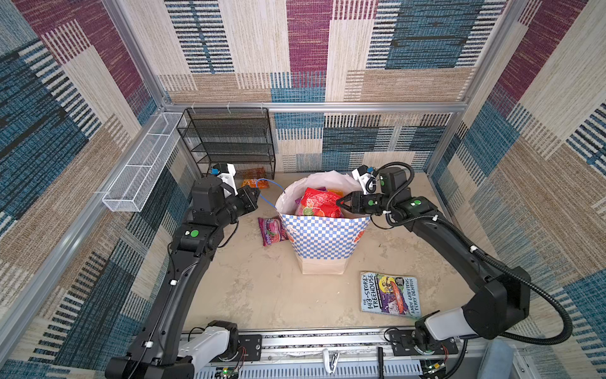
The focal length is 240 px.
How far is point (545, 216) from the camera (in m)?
0.67
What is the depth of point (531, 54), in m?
0.70
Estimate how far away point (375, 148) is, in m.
1.18
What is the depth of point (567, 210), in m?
0.61
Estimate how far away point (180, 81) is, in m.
0.90
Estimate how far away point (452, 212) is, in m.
1.10
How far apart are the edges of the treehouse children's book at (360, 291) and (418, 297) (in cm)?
19.7
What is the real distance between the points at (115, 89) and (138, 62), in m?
0.15
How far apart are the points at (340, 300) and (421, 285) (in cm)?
30.3
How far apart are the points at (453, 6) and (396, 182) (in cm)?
61.0
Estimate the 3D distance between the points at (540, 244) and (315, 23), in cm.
94.2
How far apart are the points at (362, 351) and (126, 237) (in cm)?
81.9
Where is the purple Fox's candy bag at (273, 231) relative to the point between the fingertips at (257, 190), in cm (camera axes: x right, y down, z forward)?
0.9, 16.2, 27.1
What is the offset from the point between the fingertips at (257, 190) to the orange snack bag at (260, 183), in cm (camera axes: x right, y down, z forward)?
-7.8, -4.3, 45.9
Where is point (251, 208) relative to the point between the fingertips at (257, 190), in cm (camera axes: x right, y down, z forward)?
0.3, 4.9, -9.9
